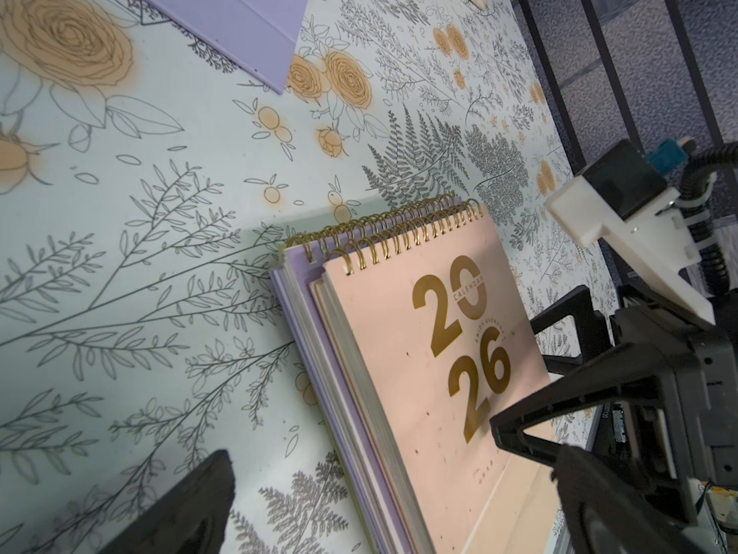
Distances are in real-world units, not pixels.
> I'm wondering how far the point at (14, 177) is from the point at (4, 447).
around 7.7 cm
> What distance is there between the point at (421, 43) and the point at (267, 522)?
around 36.1 cm
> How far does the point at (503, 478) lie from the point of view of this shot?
around 18.7 cm
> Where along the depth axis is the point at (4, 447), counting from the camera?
around 10.2 cm
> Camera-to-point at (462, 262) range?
around 19.9 cm
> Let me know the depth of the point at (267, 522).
around 13.8 cm
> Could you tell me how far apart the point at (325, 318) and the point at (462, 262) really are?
around 10.0 cm
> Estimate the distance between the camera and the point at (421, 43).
around 31.4 cm
